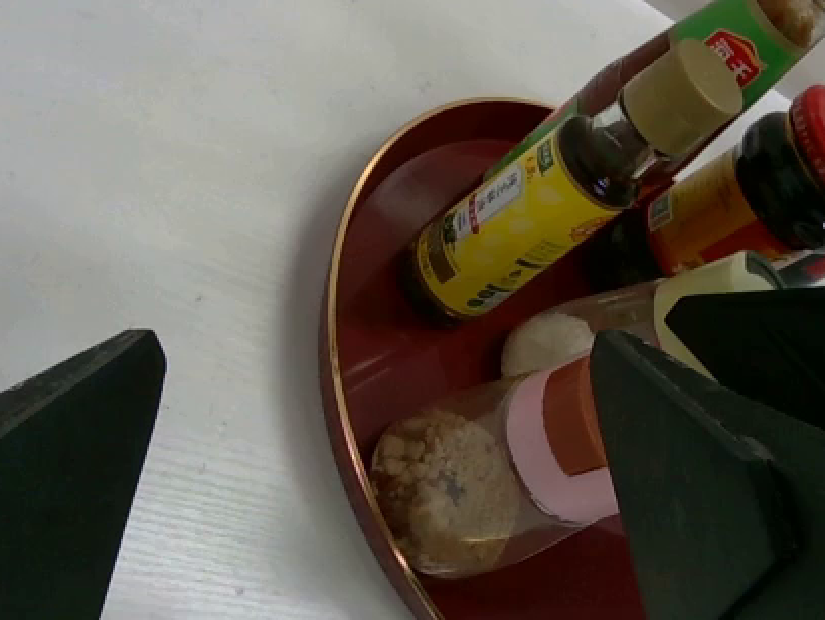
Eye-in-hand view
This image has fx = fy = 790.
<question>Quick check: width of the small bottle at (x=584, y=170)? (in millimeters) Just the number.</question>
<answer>38</answer>
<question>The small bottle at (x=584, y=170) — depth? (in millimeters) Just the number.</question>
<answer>260</answer>
